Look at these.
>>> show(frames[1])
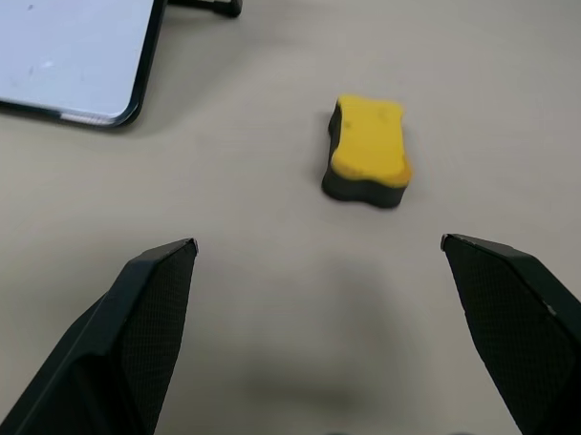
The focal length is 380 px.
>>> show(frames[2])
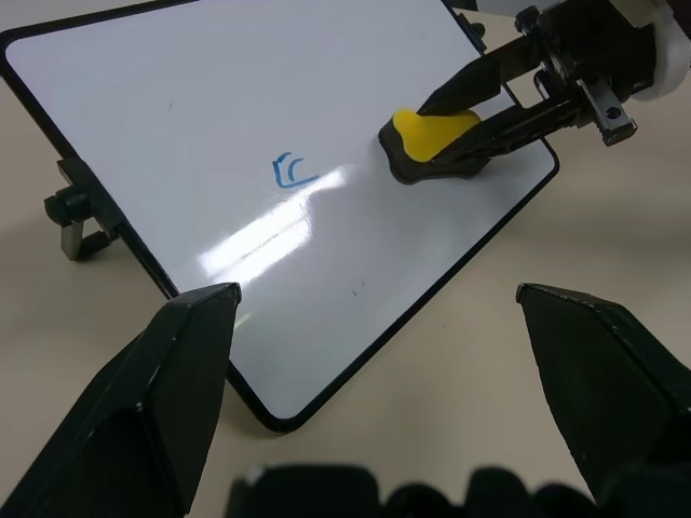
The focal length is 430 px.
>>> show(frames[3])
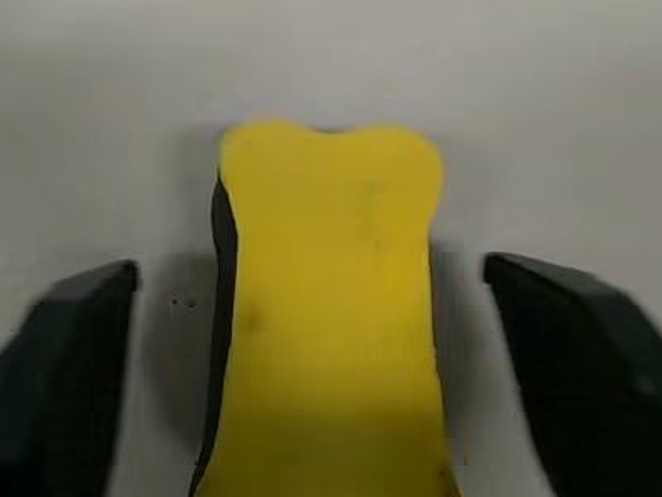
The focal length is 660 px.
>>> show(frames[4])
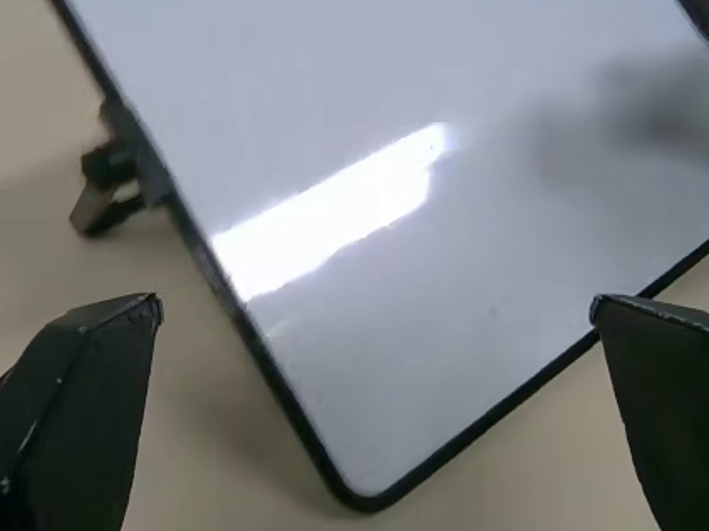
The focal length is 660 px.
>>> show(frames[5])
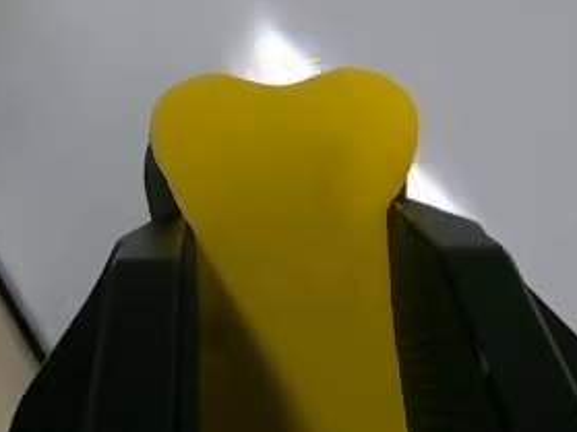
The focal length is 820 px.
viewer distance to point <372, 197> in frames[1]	0.19 m.
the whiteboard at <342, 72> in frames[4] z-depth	0.22 m.
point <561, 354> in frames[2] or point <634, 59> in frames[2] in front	Point <561, 354> in frames[2].
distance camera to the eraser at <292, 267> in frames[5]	0.10 m.
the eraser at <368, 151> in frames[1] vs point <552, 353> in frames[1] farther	The eraser at <368, 151> in frames[1].
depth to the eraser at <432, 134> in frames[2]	0.23 m.
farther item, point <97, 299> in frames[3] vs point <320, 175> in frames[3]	Point <320, 175> in frames[3].
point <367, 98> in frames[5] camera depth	0.10 m.
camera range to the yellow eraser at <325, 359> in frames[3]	0.09 m.
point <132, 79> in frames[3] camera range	0.13 m.
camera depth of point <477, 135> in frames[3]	0.13 m.
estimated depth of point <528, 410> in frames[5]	0.07 m.
